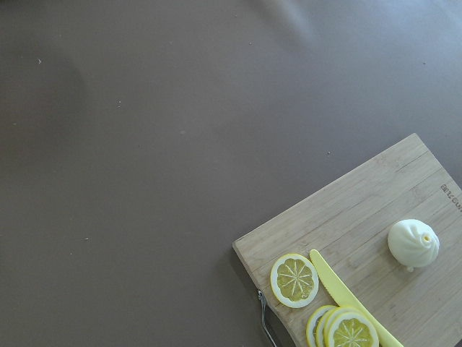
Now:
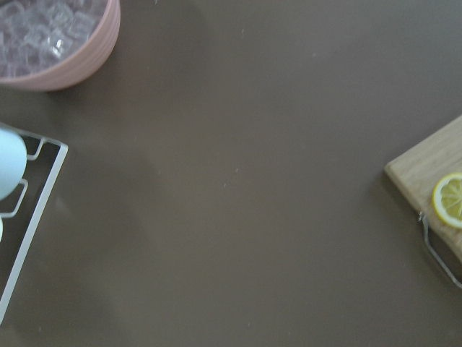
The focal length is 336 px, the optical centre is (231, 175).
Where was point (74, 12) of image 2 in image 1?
out of view
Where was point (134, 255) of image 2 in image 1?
out of view
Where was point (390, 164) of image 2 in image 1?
[237, 241]
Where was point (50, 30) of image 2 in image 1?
out of view
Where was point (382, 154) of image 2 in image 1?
[232, 231]
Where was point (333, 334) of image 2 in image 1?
out of view
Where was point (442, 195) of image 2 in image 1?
[278, 274]
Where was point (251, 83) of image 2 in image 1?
[117, 151]
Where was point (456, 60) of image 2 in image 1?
[303, 155]
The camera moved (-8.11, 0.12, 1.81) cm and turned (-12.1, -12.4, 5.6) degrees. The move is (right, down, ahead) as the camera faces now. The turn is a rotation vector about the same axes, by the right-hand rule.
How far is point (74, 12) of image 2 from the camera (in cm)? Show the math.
Same point in image 1: out of view, so can't triangulate
Depth ≈ 38.2 cm
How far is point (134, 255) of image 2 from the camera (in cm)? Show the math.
Same point in image 1: out of view, so can't triangulate
Depth ≈ 38.1 cm
